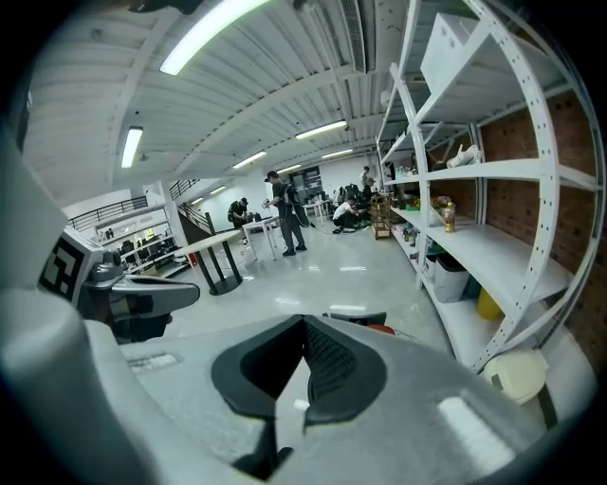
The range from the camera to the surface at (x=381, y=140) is 2161 mm.
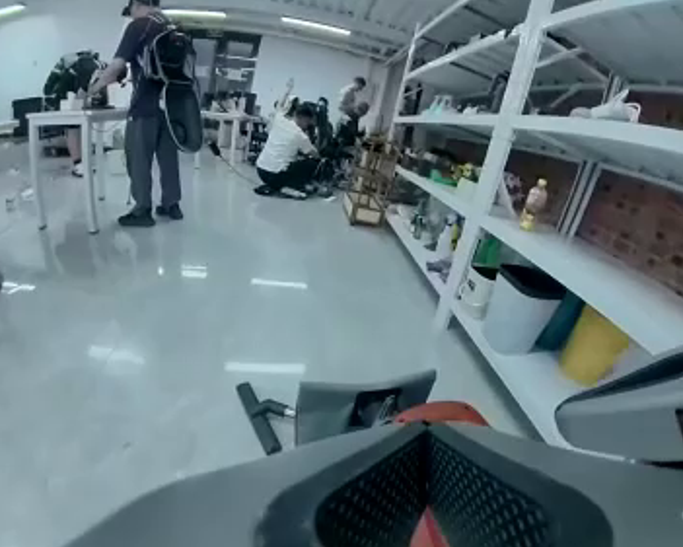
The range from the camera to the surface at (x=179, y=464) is 679 mm.
